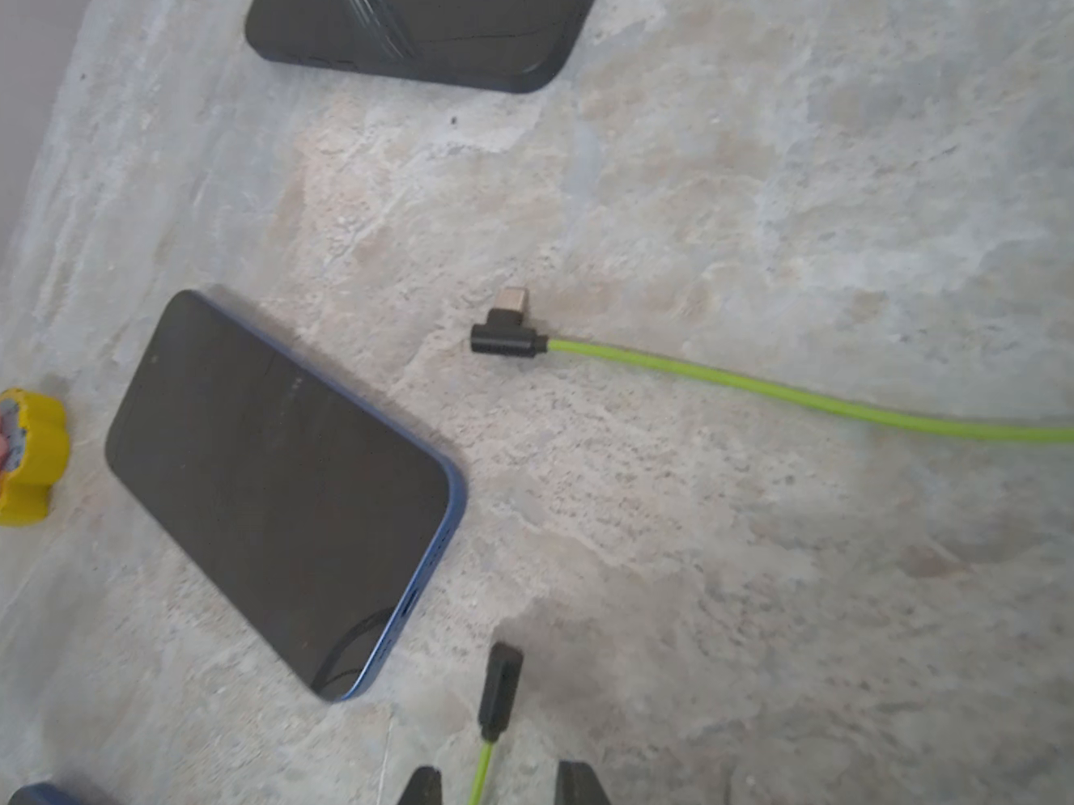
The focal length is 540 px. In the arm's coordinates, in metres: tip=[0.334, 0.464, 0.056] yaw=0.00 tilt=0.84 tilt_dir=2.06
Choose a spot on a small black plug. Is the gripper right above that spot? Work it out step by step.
Small black plug: at (503, 675)
Going straight down, the gripper lands at: (588, 755)
Error right in the picture ~ -0.018 m
Error up in the picture ~ 0.016 m
Picture right, in the arm's axes = (cos(yaw), sin(yaw)) = (cos(0.00), sin(0.00)) = (1.000, 0.000)
Picture up, in the arm's axes = (-sin(yaw), cos(yaw)) = (0.000, 1.000)
Move = error right * picture right + error up * picture up = -0.018 * (1.000, 0.000) + 0.016 * (0.000, 1.000) = (-0.018, 0.016) m
Target = tip + move = (0.334, 0.464) + (-0.018, 0.016) = (0.316, 0.480) m
Distance to move = sqrt((-0.018)**2 + 0.016**2) = 0.024 m
Lined up (within 0.02 m)? 0.024 >= 0.02, so no
